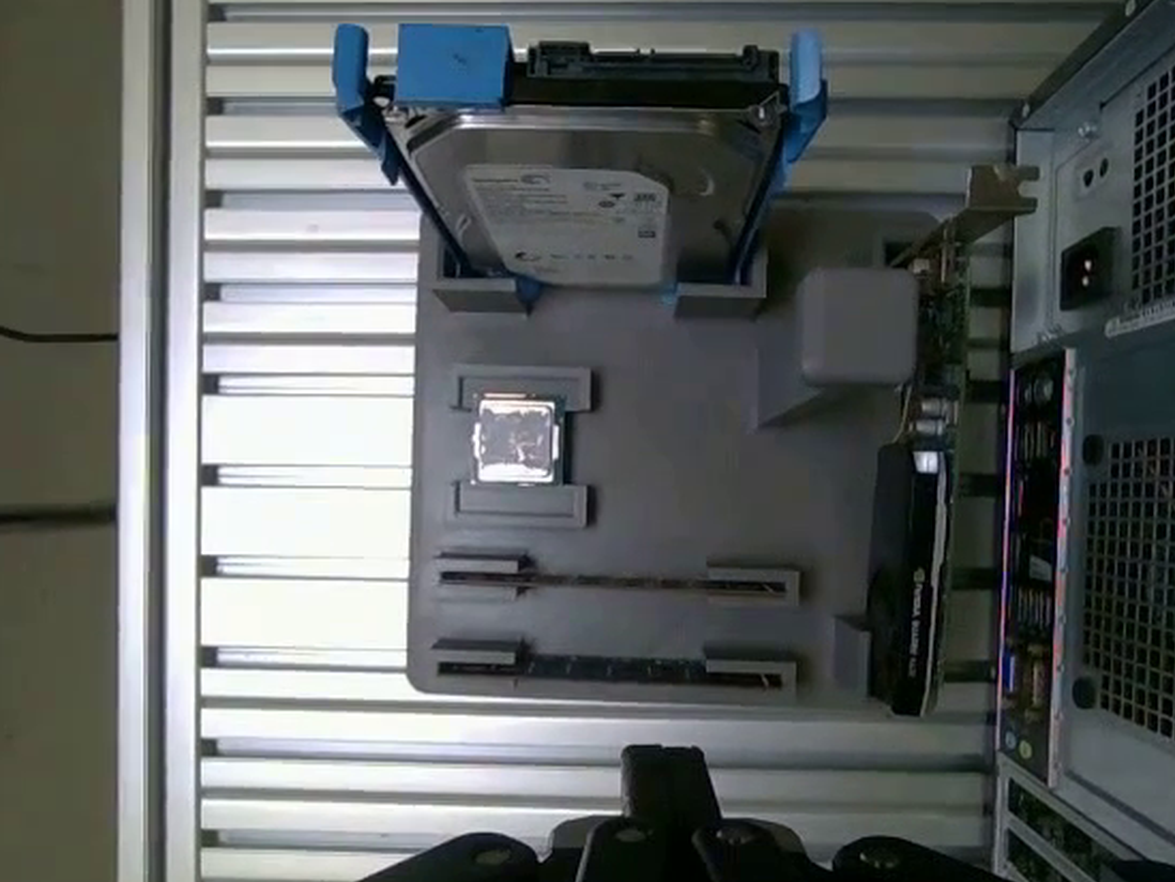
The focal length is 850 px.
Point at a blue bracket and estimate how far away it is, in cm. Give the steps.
Location: (456, 63)
Edge pixels: (399, 66), (510, 66)
Apparent span = 510 - 399 = 111 px
Actual span ≈ 2.7 cm
Depth = focal length · actual span / apparent span = 850 · 2.7 / 111 = 20.7 cm
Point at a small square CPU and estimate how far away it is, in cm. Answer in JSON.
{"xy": [514, 444], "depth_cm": 34.0}
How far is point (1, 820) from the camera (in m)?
1.196
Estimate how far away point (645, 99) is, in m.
0.202
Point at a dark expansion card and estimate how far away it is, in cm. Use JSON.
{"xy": [908, 591], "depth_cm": 27.8}
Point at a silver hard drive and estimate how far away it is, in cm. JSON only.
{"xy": [572, 193], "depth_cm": 24.7}
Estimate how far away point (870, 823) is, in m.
0.356
